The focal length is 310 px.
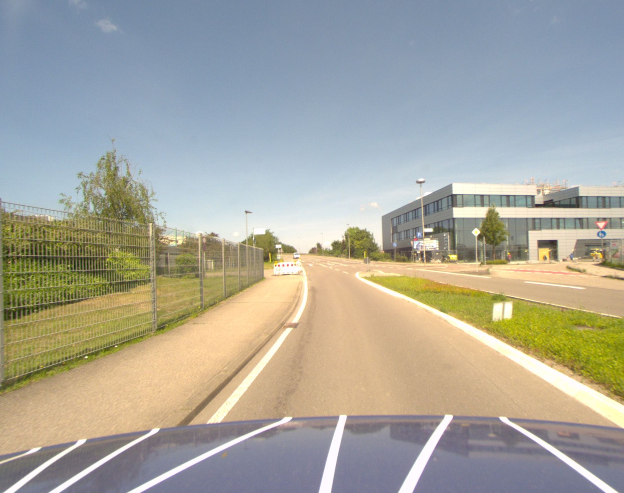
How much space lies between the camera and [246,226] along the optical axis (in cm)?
2444

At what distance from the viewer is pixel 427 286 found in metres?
13.5

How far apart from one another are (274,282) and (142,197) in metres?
10.3

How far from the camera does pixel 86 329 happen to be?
22.4 feet

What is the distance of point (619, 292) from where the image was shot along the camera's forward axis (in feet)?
33.6

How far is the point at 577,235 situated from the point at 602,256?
356 inches

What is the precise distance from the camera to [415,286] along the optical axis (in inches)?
542

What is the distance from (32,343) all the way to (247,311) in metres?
4.52

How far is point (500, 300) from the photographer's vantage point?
29.2 feet

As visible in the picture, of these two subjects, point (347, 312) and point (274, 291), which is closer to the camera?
point (347, 312)

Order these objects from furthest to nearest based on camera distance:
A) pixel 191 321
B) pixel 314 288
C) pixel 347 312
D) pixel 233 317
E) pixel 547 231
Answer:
pixel 547 231, pixel 314 288, pixel 347 312, pixel 233 317, pixel 191 321

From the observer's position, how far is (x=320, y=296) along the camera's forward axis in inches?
524

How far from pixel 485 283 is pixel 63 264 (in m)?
17.4

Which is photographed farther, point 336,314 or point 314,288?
point 314,288

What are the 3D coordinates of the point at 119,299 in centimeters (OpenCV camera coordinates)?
(-588, 168, 1033)

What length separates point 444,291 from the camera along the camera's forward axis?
447 inches

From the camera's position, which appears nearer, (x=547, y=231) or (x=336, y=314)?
(x=336, y=314)

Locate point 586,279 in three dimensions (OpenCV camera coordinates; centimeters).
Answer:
(1475, 175, 1520)

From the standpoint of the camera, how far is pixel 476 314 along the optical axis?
297 inches

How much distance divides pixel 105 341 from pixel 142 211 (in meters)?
16.1

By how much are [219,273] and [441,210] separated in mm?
57530

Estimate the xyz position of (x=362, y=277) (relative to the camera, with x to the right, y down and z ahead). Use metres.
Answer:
(3.75, 2.26, 21.89)

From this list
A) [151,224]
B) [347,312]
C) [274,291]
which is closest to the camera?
[347,312]
